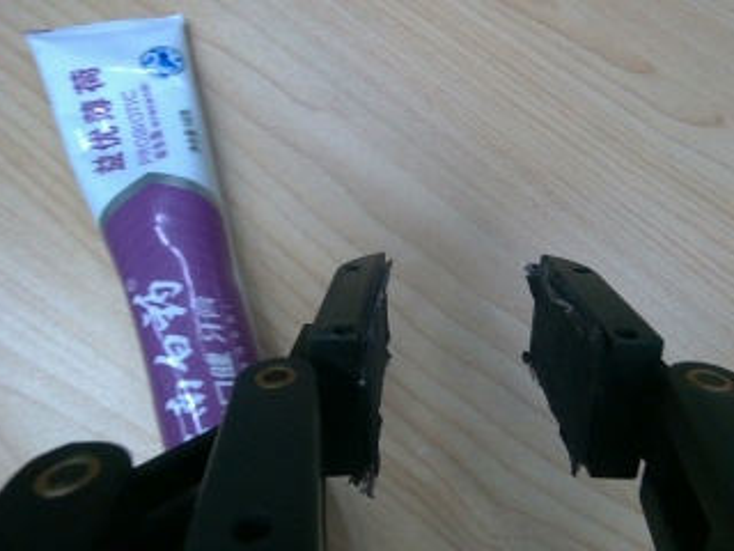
1. Could you estimate how far the point at <565, 251> is from the camera?
About 16.5 cm
2. Camera distance of the point at <237, 233>?
About 16.3 cm
3. Let me know the depth of the point at <434, 83>.
About 17.7 cm
4. Taking 20 cm as the threshold, is the point at <441, 343> beyond it from the camera? Reply YES or NO.
NO
